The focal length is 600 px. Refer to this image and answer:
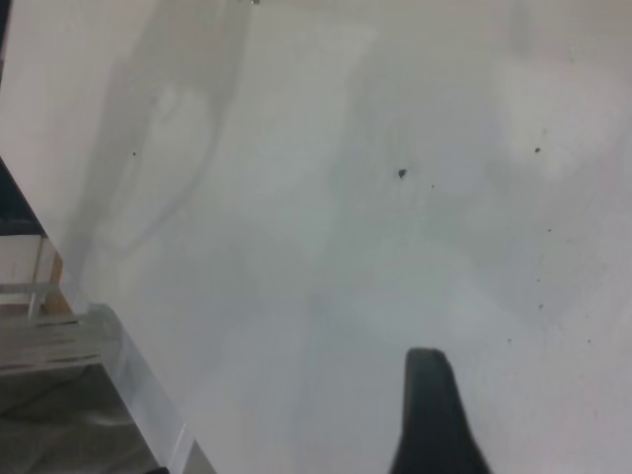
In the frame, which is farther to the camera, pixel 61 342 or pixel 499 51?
pixel 61 342

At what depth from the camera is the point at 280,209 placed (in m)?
0.342

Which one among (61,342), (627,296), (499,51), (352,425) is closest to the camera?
(627,296)

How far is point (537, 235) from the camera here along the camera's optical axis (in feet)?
0.747

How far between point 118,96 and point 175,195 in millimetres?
124

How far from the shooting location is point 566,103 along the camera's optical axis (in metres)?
0.220

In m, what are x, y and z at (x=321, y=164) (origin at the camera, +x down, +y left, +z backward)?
(-0.041, -0.006, -0.316)

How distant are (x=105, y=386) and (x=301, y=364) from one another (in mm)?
919

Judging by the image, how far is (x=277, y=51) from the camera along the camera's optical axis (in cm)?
34.3

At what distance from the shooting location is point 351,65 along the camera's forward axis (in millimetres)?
300

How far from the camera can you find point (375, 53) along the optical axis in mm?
287

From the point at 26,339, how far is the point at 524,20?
1108 mm

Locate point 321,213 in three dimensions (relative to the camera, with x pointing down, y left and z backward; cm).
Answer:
(-1.5, -0.6, -31.7)

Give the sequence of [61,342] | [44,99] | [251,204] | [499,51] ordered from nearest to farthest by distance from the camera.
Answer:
[499,51]
[251,204]
[44,99]
[61,342]

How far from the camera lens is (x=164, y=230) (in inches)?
17.44

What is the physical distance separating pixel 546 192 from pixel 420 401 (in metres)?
0.149

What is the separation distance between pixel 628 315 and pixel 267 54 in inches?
9.38

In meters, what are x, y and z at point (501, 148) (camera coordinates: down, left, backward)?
(-0.037, -0.075, -0.239)

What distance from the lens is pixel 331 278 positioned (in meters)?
0.311

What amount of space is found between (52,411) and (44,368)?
91mm

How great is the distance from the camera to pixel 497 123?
240 mm

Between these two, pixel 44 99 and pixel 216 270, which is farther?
pixel 44 99

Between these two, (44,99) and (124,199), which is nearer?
(124,199)
